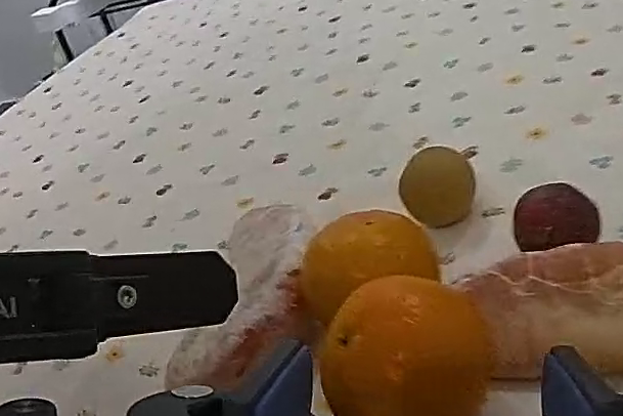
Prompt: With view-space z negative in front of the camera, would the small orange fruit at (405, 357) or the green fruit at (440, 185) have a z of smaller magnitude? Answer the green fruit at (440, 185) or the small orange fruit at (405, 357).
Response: the small orange fruit

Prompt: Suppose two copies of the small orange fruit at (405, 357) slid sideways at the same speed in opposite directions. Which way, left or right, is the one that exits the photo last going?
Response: left

